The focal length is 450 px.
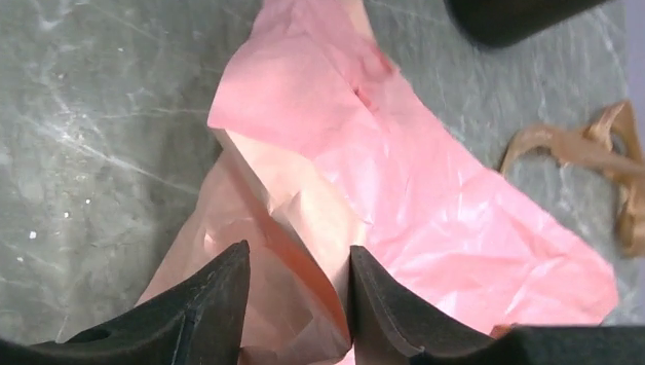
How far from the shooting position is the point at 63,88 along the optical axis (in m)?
0.20

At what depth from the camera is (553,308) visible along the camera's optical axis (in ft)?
1.17

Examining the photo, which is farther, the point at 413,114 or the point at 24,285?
the point at 413,114

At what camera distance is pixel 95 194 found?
201mm

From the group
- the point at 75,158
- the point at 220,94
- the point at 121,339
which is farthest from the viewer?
the point at 75,158

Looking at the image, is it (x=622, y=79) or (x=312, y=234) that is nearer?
(x=312, y=234)

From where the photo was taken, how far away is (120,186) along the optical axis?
208 millimetres

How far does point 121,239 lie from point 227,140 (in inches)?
3.33

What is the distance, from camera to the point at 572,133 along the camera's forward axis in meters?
0.44

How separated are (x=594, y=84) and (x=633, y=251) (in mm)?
182

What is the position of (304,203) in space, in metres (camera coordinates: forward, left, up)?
(0.151, 0.006, -0.007)

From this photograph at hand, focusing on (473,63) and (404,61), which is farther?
(473,63)

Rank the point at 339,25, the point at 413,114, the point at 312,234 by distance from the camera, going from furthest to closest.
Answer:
1. the point at 413,114
2. the point at 339,25
3. the point at 312,234

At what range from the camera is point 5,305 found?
0.18 meters

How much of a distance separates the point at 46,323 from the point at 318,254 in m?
0.13

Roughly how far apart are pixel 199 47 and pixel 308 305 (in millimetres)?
156

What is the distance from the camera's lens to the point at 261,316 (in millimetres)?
154

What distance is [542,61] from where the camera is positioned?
0.43m

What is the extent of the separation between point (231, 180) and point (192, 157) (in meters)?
0.06

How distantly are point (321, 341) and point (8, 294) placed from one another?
13.6 centimetres

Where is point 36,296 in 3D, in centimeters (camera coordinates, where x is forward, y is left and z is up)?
(18.4, 12.2, -4.9)

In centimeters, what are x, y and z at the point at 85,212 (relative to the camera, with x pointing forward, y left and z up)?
(19.8, 10.7, -1.4)

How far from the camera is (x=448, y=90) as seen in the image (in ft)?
1.14
